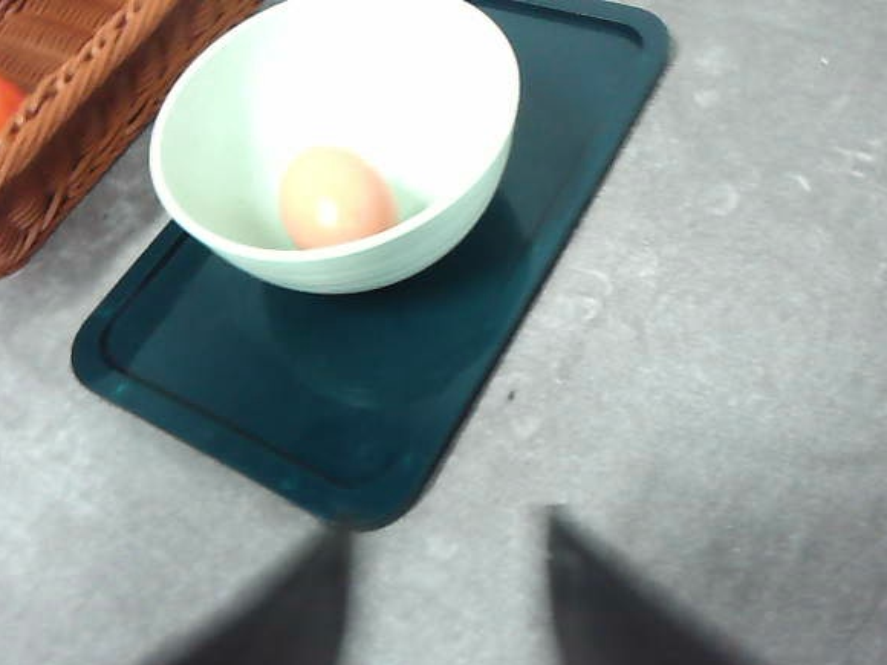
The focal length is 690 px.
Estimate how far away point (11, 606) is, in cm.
24.5
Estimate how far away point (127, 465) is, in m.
0.26
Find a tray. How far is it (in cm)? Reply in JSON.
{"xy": [334, 398], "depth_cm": 25.9}
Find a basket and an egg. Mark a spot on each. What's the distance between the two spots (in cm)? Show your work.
Basket: at (95, 64), depth ≈ 28.2 cm
Egg: at (334, 197), depth ≈ 26.5 cm
Offset across the image ≈ 11.5 cm
Depth offset = 28.2 − 26.5 = 1.7 cm
Straight-line distance = √(offset across the image² + depth offset²) = √(11.5² + 1.7²) = 11.6 cm
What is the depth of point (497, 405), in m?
0.25
